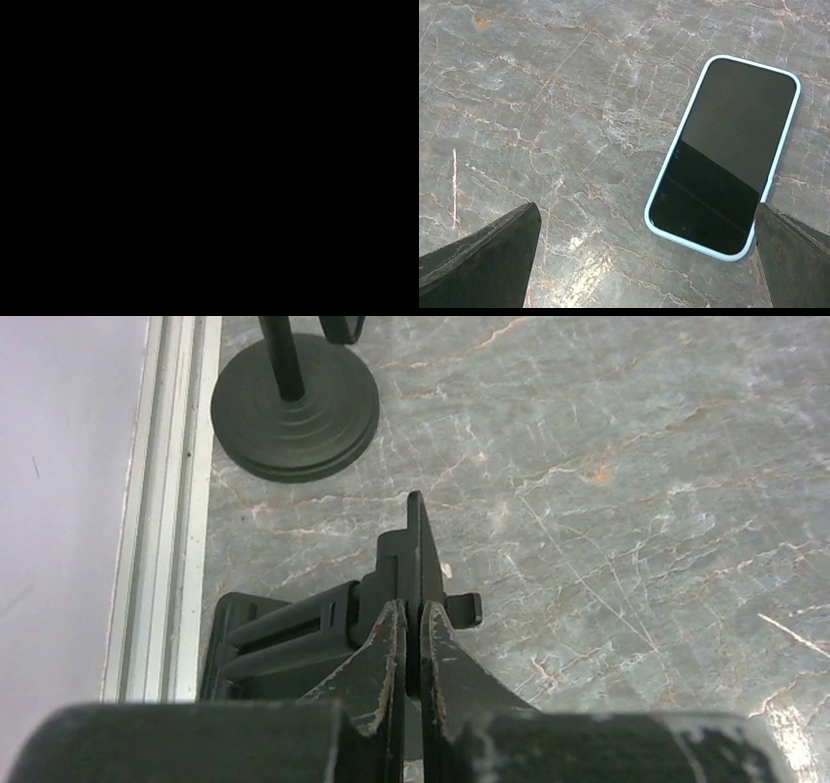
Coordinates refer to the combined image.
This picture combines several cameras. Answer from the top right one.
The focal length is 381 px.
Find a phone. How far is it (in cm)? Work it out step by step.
Pixel: (727, 156)
Edge pixels: (674, 139), (776, 172)
Size in pixels = √((776 − 674)² + (172 − 139)²) = 107 px
Actual size ≈ 7.5 cm
Depth = focal length × actual size / size in pixels = 381 × 7.5 / 107 = 26.7 cm
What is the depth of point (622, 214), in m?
0.279
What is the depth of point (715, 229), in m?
0.255
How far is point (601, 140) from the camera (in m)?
0.303
